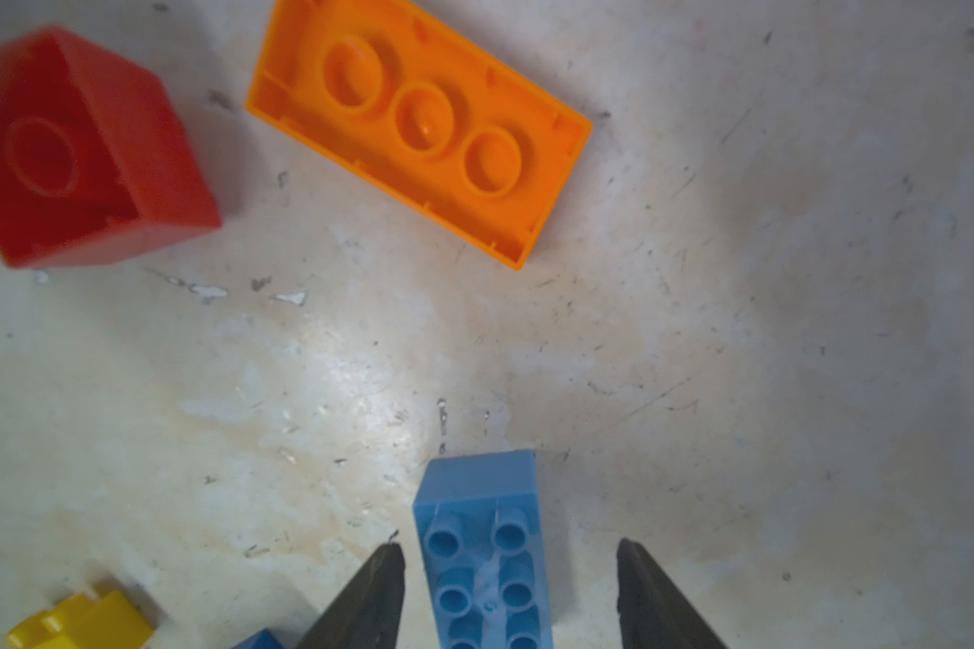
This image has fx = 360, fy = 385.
Question: In tool terms, how much left/right and up/down until the tool tip points at the oblong blue brick at pixel (482, 551)?
Answer: left 0.3 in, up 0.1 in

Question: How far is the oblong blue brick at pixel (482, 551) from me, looking through this camera?
a) 3.6 in
b) 2.6 in
Answer: a

